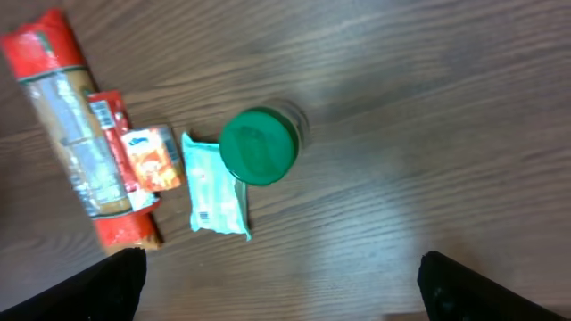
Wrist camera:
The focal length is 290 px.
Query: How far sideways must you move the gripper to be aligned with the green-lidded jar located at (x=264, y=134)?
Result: It comes to 0.016 m to the left.
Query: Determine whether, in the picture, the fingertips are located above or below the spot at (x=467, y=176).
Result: The fingertips appear below the spot at (x=467, y=176) in the picture.
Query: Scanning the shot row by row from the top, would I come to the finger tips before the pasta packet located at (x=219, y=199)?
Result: No.
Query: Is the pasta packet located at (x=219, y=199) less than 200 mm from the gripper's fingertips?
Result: no
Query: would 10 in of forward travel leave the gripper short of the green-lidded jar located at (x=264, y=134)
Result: no
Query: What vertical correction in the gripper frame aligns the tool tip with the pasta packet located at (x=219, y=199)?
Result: It's 0.111 m down.
